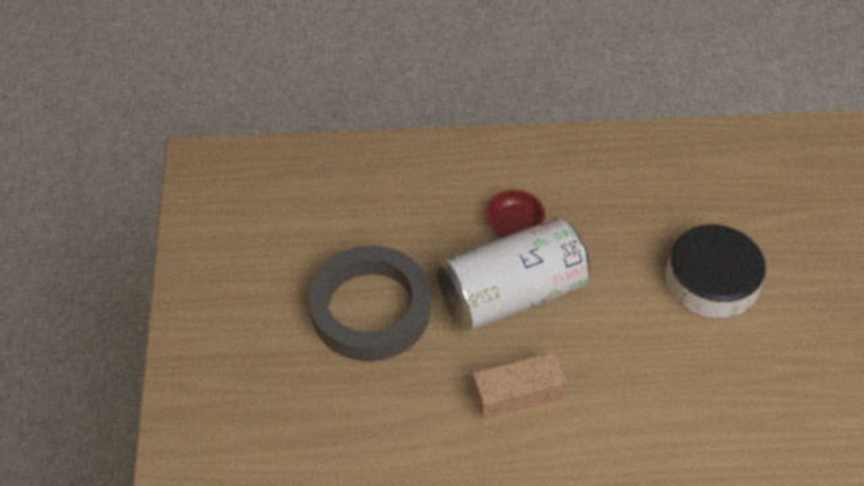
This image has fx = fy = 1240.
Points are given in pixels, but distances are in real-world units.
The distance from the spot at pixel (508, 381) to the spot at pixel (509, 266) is 0.099 metres.
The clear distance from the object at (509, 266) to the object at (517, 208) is 0.016 metres.
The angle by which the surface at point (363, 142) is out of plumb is 90°.
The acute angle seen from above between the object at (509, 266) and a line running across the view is 24°.
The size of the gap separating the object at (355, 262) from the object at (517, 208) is 0.084 metres.
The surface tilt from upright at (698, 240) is 90°.
